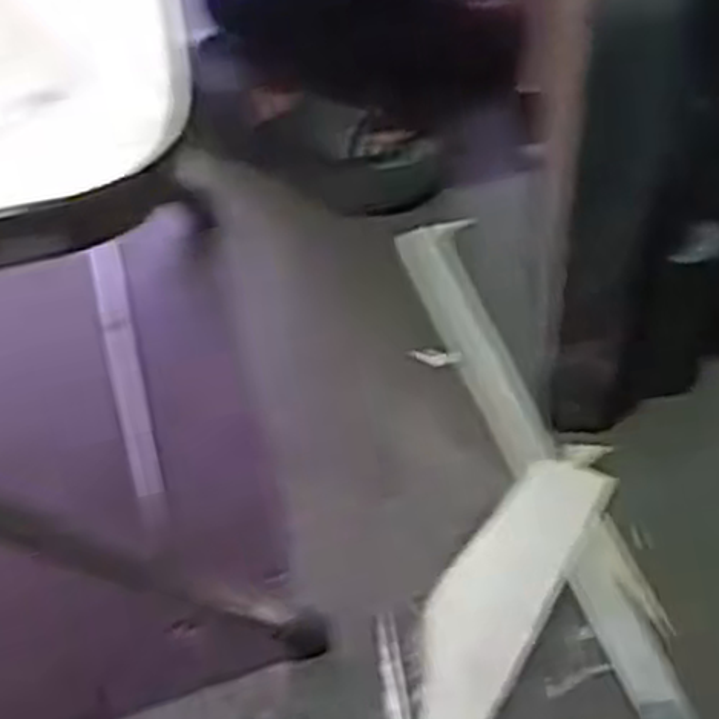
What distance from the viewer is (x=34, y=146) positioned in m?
0.482

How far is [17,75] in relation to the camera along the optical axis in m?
0.492

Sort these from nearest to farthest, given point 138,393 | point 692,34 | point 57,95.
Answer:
point 57,95
point 692,34
point 138,393

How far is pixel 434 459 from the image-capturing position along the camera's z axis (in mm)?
855

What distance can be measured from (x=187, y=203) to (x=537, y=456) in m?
0.380

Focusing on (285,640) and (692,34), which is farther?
(285,640)

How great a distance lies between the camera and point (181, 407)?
2.929ft

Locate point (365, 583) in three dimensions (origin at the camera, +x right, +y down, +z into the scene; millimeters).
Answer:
(5, 159, 801)

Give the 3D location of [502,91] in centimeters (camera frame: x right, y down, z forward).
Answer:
(12.4, -22.9, 98.5)

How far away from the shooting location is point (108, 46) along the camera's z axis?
0.497 metres

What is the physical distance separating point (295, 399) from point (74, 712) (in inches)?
11.17

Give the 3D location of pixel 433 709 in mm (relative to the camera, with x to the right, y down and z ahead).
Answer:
(49, 236, 750)

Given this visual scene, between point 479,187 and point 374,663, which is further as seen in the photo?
point 479,187

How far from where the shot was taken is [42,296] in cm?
85.3

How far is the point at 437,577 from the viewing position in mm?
798

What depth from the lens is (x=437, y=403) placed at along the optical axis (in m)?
0.885

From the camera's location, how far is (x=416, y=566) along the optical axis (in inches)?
31.67

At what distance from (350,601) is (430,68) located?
1.507 feet

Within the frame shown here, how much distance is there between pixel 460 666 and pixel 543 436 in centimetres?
19.2

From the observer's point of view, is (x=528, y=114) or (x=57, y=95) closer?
(x=57, y=95)

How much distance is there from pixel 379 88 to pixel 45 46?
0.519 metres

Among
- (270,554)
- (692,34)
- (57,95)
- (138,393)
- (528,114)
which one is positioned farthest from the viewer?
(528,114)

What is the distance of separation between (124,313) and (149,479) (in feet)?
0.423
